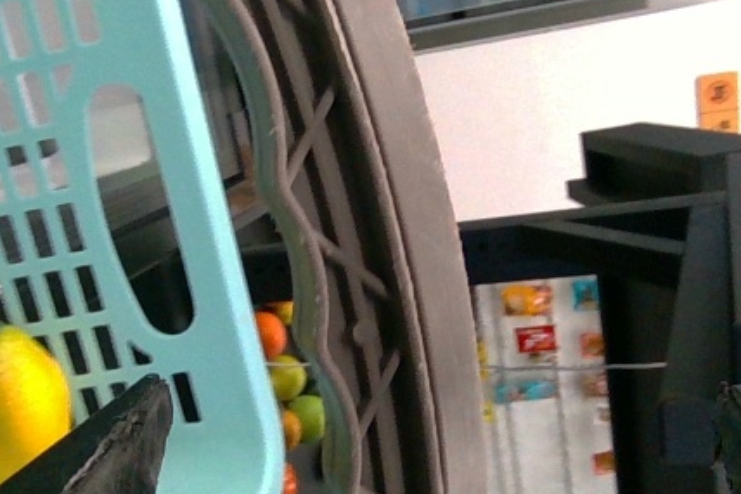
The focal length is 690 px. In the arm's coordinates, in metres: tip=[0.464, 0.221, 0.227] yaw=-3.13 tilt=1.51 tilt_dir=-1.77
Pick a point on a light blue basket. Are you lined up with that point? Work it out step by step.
Light blue basket: at (35, 44)
Going straight down, the gripper lands at: (440, 403)
Gap right in the image ≈ 0.003 m
Gap up in the image ≈ 0.205 m
Image right, in the arm's axes = (cos(yaw), sin(yaw)) = (cos(-3.13), sin(-3.13)) = (-1.000, -0.012)
Image up, in the arm's axes = (-sin(yaw), cos(yaw)) = (0.012, -1.000)
Move = gap right * image right + gap up * image up = 0.003 * (-1.000, -0.012) + 0.205 * (0.012, -1.000) = (-0.001, -0.205) m
Target = tip + move = (0.464, 0.221) + (-0.001, -0.205) = (0.463, 0.016) m
Distance to move = sqrt((-0.001)^2 + (-0.205)^2) = 0.205 m
Lined up (within 0.02 m)? 0.205 >= 0.02, so no
